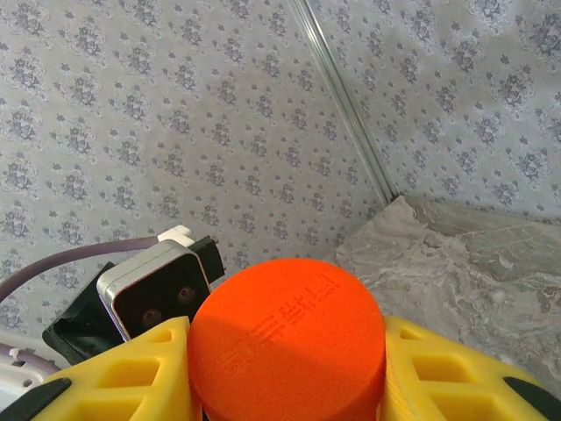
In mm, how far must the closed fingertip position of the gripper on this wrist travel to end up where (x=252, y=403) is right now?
25

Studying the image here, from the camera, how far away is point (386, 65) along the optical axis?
2.181ft

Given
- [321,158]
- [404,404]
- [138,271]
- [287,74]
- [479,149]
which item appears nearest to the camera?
[404,404]

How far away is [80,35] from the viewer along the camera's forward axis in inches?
23.47

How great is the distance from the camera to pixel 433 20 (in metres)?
0.530

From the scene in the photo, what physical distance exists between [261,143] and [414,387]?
0.726 m

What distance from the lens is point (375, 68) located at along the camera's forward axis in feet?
2.282

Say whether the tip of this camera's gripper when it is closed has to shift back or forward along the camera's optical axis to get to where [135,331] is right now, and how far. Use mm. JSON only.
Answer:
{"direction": "forward", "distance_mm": 52}

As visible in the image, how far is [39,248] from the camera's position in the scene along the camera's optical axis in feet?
2.053

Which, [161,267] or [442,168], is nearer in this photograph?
[161,267]

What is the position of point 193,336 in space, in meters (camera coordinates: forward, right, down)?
(0.082, -0.021, 0.030)

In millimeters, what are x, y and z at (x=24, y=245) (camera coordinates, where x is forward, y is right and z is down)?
(615, -466, 62)

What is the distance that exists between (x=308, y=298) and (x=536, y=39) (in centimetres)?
52.7

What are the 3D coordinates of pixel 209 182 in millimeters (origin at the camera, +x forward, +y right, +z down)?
(732, -153, -60)

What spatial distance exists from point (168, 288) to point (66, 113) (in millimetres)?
602

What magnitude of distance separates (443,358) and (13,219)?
29.02 inches

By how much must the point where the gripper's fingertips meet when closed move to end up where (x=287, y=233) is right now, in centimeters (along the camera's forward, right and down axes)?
(73.6, 1.4, 2.0)

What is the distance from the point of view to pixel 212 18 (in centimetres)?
67.7

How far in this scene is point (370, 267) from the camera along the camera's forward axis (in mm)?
690

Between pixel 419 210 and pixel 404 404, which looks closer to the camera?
pixel 404 404

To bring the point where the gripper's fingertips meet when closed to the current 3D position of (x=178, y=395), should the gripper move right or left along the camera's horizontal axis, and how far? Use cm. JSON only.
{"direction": "left", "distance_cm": 2.1}

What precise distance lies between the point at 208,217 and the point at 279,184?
0.590 ft

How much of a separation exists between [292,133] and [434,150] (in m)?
0.307

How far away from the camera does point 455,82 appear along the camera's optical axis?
56.2 cm

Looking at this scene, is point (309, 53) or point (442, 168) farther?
point (309, 53)

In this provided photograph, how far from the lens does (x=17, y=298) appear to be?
62.4 centimetres

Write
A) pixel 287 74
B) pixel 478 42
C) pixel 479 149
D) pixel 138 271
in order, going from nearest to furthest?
pixel 138 271 → pixel 478 42 → pixel 479 149 → pixel 287 74
